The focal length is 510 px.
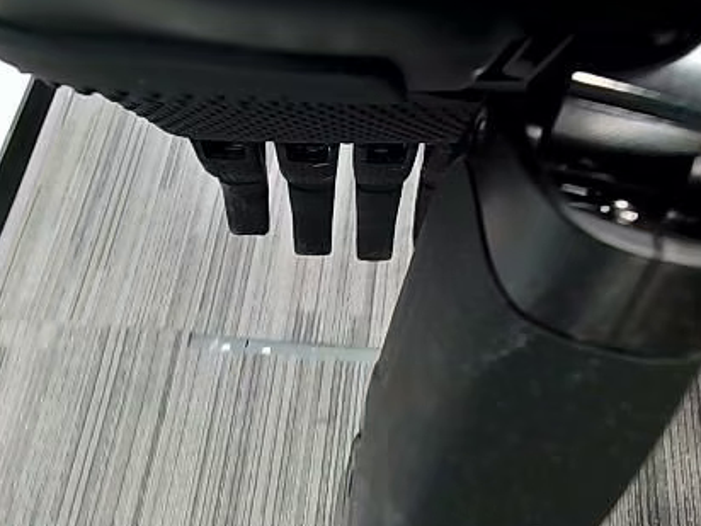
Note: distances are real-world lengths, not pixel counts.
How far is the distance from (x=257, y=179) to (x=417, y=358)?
98 millimetres

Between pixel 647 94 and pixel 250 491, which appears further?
pixel 250 491

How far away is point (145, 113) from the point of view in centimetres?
7.9

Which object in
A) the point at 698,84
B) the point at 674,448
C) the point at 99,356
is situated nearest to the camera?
the point at 698,84

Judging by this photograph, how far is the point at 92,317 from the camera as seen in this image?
0.669 m

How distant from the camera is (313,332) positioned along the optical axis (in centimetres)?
62.0

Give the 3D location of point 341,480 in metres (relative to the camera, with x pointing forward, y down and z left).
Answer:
(0.558, 0.229, 0.010)

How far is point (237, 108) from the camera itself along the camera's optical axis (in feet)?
0.244

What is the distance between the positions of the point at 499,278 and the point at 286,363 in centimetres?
57.5

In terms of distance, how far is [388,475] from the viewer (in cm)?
7.4

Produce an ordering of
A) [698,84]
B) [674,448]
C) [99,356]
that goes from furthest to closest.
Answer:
[99,356]
[674,448]
[698,84]

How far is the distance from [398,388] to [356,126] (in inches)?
1.60

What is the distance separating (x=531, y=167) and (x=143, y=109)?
2.26 inches

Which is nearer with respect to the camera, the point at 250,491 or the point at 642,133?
the point at 642,133

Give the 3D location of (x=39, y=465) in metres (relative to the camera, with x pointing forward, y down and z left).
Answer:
(0.611, 0.231, 0.356)

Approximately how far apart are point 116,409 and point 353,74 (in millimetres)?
655

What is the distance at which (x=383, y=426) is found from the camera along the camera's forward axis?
0.245 feet

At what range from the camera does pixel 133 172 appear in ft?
2.435

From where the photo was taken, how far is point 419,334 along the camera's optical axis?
0.067 m

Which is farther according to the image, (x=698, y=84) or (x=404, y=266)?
(x=404, y=266)

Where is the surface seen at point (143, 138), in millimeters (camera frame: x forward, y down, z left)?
(761, -185, 308)

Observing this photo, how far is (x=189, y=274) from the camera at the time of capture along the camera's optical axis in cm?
67.1

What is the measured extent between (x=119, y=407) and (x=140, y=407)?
26 millimetres
